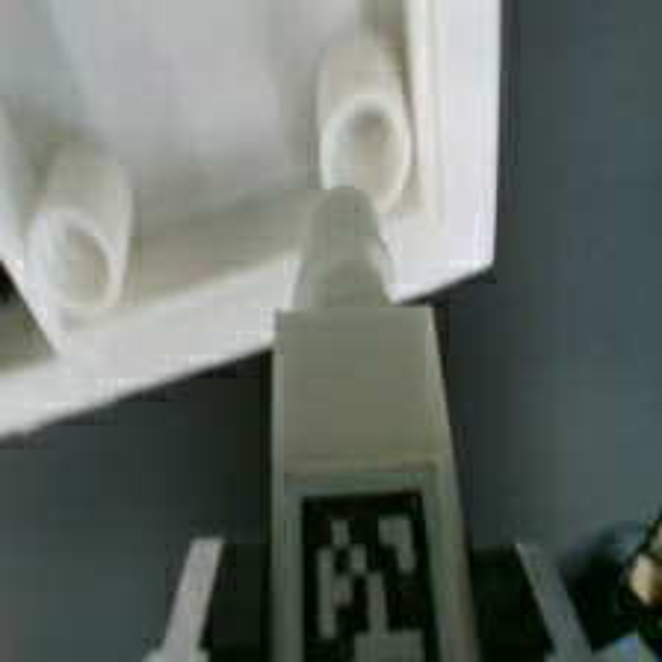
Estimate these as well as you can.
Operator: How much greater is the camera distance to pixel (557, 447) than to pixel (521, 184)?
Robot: 8.5 cm more distance.
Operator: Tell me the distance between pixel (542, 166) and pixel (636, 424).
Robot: About 14.8 cm.
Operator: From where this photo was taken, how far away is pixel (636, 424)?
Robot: Close to 29.3 cm.
